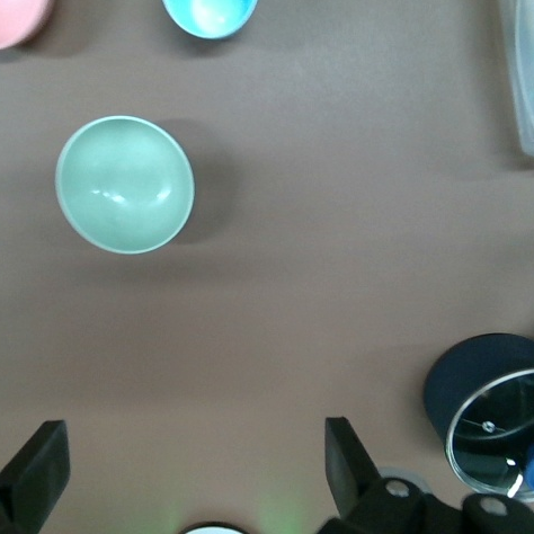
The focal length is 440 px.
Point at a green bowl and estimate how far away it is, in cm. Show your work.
Pixel: (125, 179)
Edge pixels: (56, 184), (193, 184)
Apparent size = 193 − 56 = 137 px
Real size ≈ 13.5 cm
Depth = focal length × real size ÷ apparent size = 440 × 13.5 ÷ 137 = 43.4 cm
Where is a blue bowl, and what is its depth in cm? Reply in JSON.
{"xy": [205, 15], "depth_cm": 41.6}
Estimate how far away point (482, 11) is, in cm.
40.4
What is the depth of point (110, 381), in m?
0.562
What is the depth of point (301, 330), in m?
0.523
